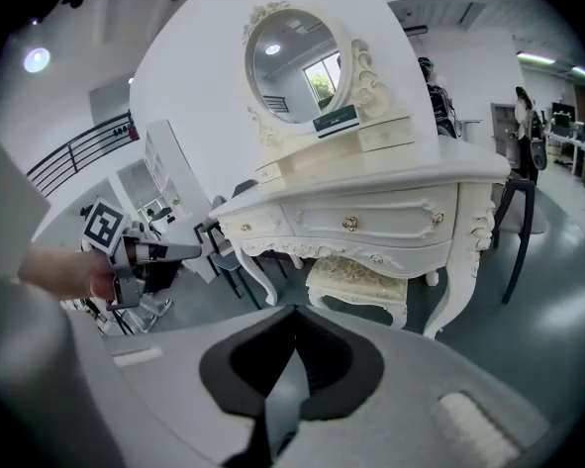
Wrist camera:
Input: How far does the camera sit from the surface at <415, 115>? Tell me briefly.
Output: 357 mm, roughly.
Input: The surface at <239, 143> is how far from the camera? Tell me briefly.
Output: Close to 878 mm.
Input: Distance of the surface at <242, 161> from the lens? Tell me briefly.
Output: Maybe 965 mm.
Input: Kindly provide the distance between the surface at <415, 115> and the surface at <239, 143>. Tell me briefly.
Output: About 960 mm, straight-line.
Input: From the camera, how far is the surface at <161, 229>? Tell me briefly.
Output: About 2103 mm.
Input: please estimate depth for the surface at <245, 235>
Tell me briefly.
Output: 603 mm from the camera.
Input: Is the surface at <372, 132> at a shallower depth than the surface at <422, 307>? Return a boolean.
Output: True
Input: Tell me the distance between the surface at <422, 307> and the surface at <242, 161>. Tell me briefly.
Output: Roughly 1415 mm in a straight line.
